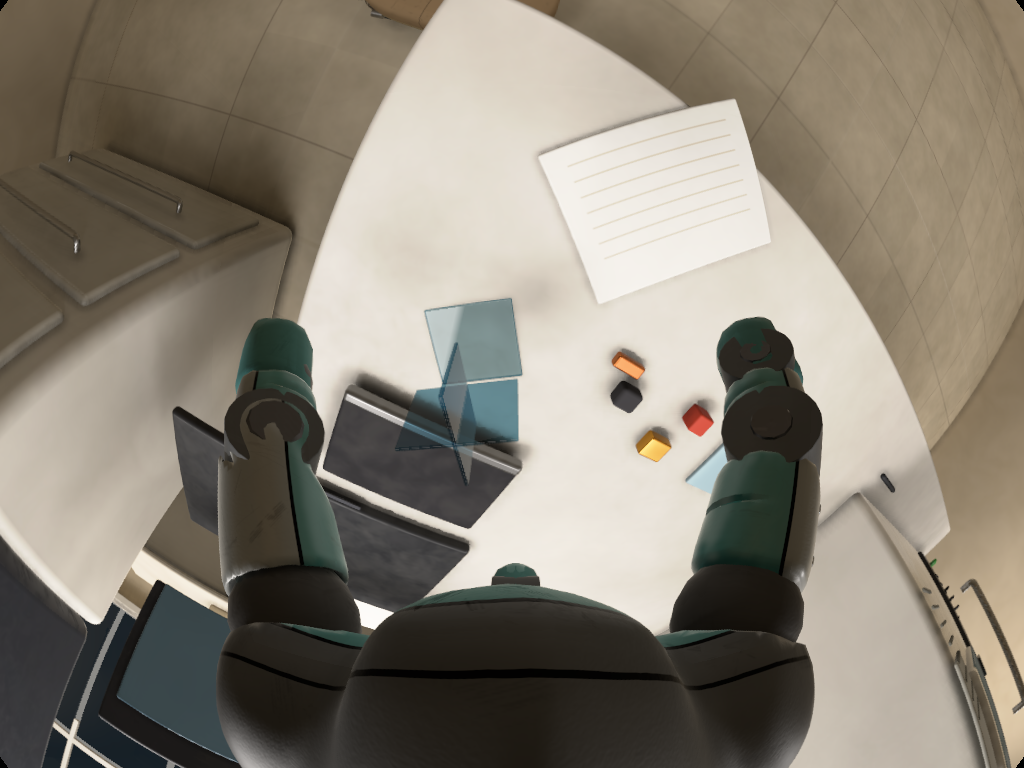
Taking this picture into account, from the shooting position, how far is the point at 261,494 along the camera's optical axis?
2.18 inches

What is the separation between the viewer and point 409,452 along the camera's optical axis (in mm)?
424

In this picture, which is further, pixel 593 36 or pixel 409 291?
pixel 593 36

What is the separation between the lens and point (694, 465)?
18.63 inches

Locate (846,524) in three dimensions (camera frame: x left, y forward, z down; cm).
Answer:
(-67.9, 52.7, 28.5)

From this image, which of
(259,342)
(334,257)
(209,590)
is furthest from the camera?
(209,590)

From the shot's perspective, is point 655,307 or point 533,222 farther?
point 655,307

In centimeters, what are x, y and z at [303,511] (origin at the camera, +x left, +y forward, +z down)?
(3.7, 5.8, 2.3)

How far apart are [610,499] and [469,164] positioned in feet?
1.465

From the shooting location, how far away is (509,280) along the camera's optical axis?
0.345m

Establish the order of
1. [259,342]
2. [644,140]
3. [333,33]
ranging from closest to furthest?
[259,342]
[644,140]
[333,33]

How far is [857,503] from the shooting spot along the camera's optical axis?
524mm

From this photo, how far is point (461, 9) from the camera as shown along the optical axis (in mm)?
208

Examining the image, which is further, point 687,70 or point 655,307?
point 687,70

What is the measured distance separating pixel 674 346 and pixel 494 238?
0.216 meters

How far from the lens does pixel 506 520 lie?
0.530 metres

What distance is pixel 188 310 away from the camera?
62.6 centimetres

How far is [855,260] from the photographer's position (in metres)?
1.002

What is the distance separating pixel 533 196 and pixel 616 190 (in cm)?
7.3

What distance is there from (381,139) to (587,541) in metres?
0.592

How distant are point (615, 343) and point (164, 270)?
0.884 meters

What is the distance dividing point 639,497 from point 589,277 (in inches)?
12.88

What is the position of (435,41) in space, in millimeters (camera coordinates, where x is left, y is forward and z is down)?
(64, 225, -288)
